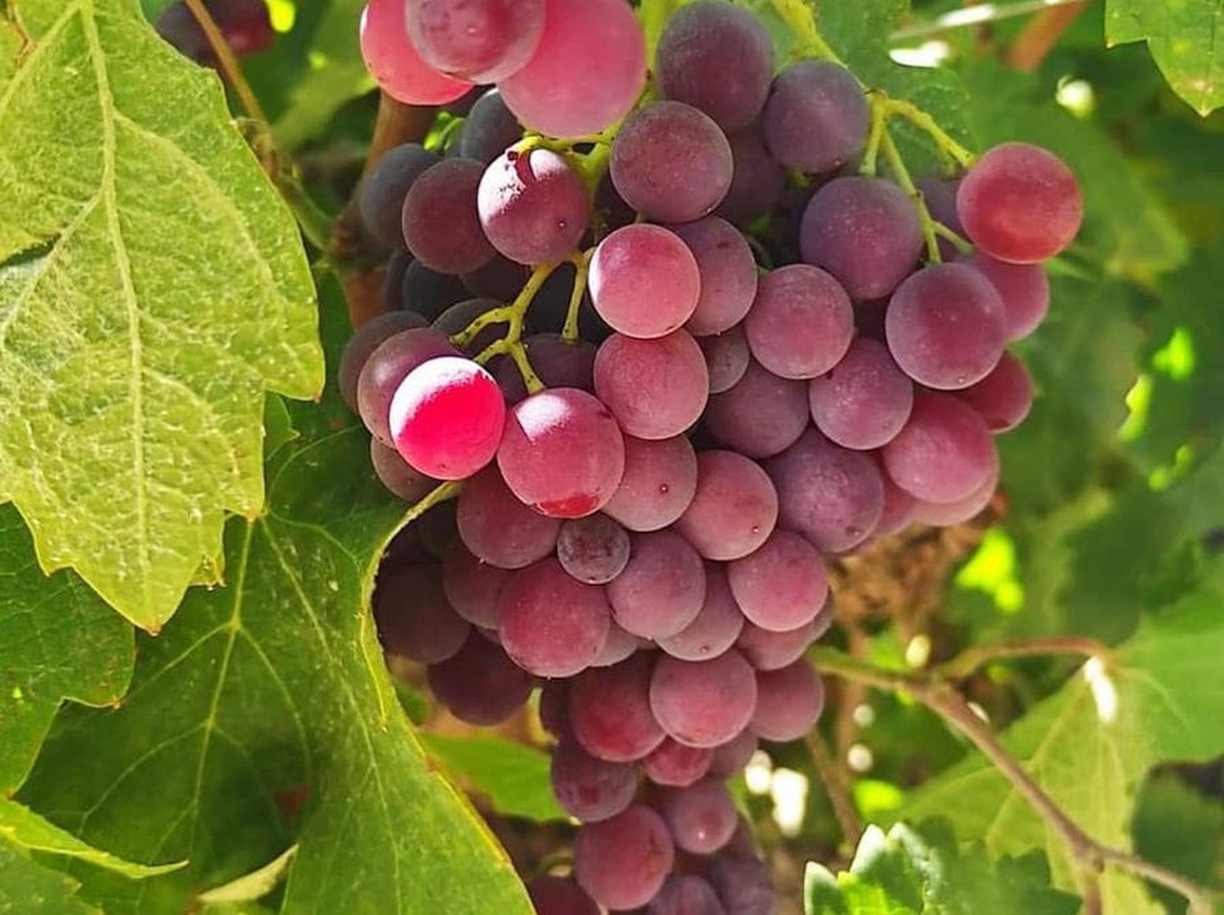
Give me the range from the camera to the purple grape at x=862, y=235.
34.5 cm.
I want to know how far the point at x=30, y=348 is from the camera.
31.7 cm.
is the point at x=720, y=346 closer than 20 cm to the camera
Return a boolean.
False
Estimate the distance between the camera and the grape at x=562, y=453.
32.0 cm.
